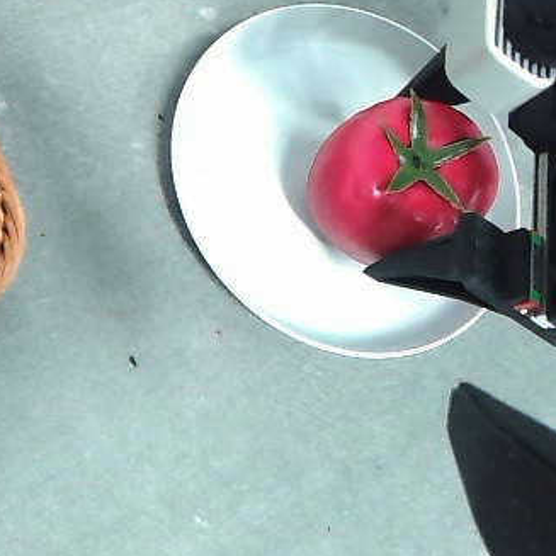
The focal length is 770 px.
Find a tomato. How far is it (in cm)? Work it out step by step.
Position in the image: (410, 164)
Edges: (314, 218), (481, 134)
Size in the image = sqrt((481 - 314)^2 + (218 - 134)^2) = 187 px
True size ≈ 8.0 cm
Depth = focal length * true size / size in the image = 770 * 8.0 / 187 = 32.9 cm
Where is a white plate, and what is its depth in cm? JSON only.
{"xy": [293, 70], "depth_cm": 40.8}
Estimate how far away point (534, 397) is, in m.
0.39
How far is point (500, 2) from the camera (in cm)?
23.4
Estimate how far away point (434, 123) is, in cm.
34.3
